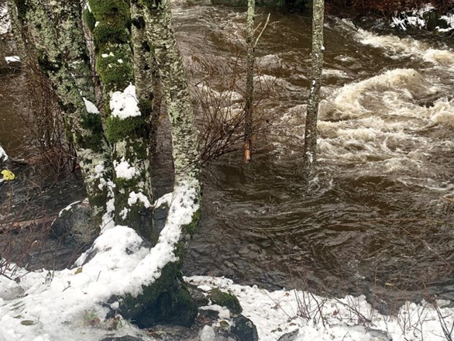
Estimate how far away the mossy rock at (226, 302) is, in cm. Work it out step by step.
Edge pixels: (207, 293), (242, 309)
Real span ≈ 42.2 cm
Span in pixels = sqrt((242 - 207)^2 + (309 - 293)^2) = 38 px
Focal length ≈ 460 px
Distance from the camera = focal length * real span / span in pixels = 460 * 42.2 / 38 = 510.8 cm
